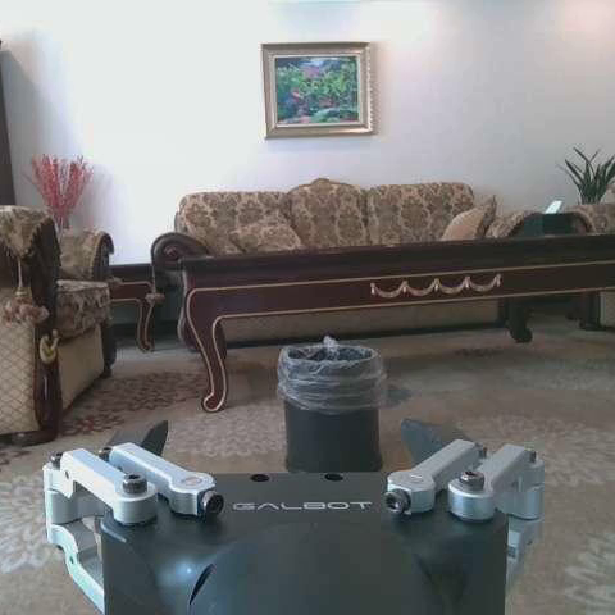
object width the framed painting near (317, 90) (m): 0.778
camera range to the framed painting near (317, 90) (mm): 3585
